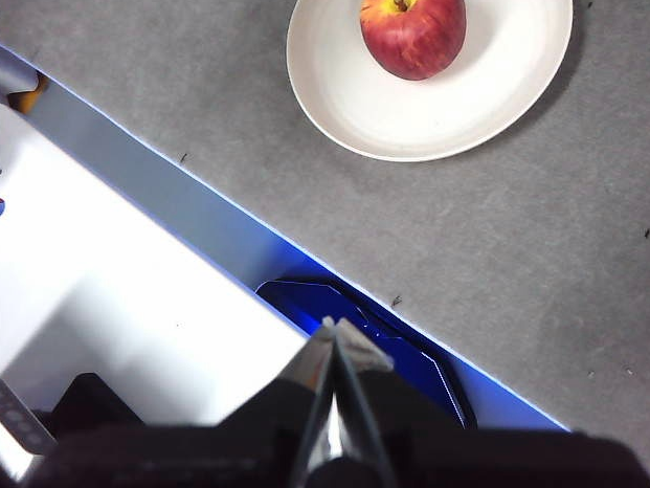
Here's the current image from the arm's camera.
* **point (433, 37) z distance from camera:** 30 centimeters.
* **sensor-to-point (189, 103) distance:** 42 centimeters.
* **depth at point (517, 145):** 32 centimeters.
* **point (143, 417) camera distance:** 38 centimeters.
* **estimated depth of point (128, 68):** 44 centimeters.
